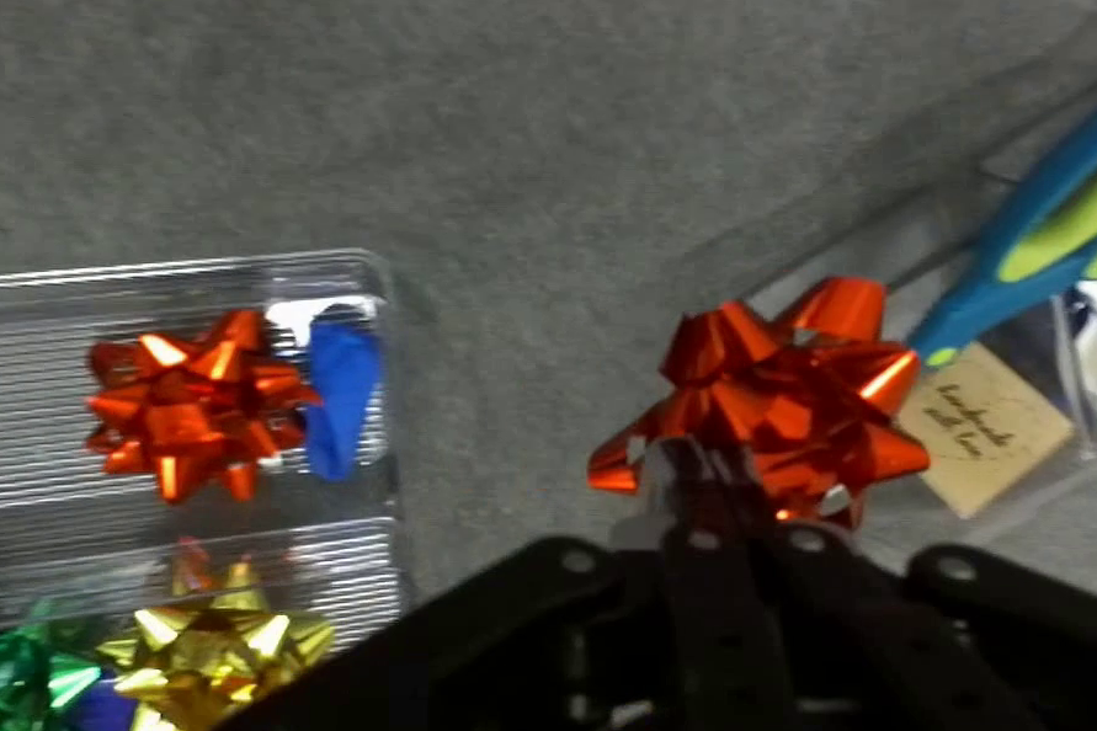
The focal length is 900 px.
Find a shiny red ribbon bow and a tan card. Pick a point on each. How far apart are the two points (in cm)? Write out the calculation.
Shiny red ribbon bow: pixel (198, 398), depth ≈ 27.0 cm
Tan card: pixel (986, 426), depth ≈ 34.1 cm
Offset in the image plane ≈ 27.0 cm
Depth offset = 34.1 - 27.0 = 7.1 cm
Total distance = sqrt(offset in the image plane^2 + depth offset^2) = sqrt(27.0^2 + 7.1^2) = 27.9 cm
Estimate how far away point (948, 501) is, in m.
0.344
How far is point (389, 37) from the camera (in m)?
0.265
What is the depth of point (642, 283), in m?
0.325
